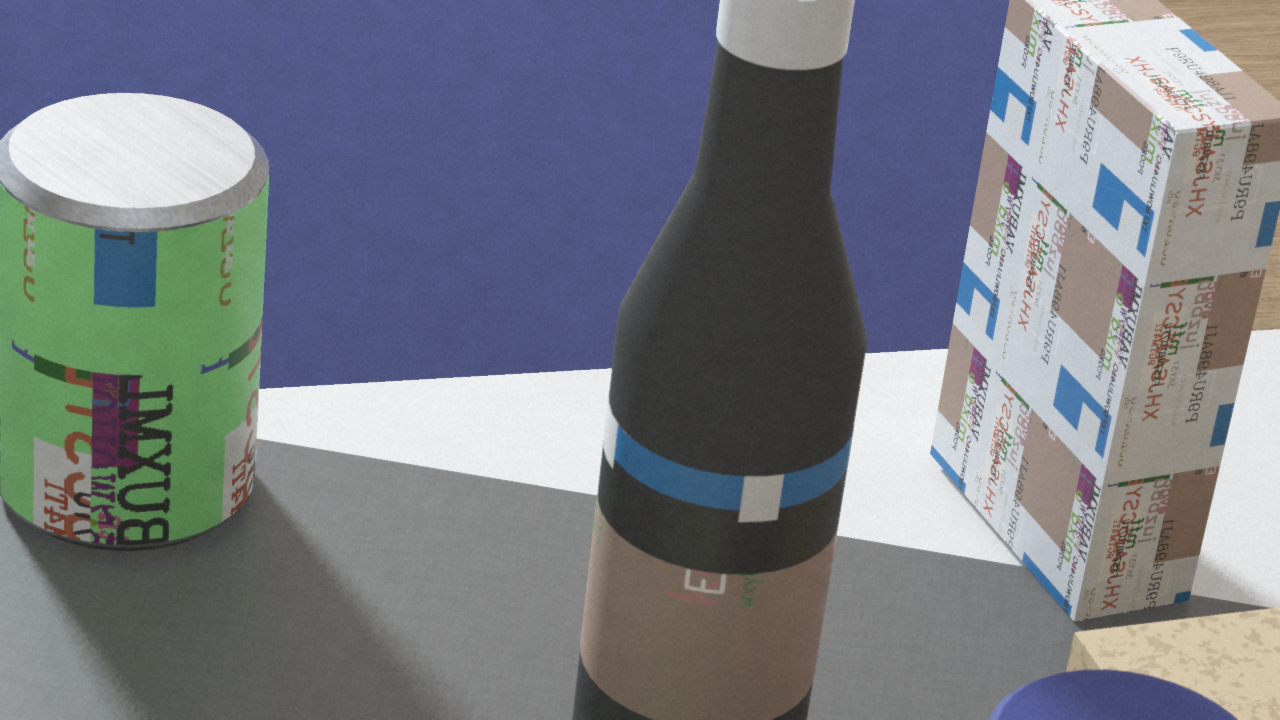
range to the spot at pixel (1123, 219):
867 mm
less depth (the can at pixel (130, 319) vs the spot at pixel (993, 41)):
the can at pixel (130, 319)
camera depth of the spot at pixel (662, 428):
756 mm
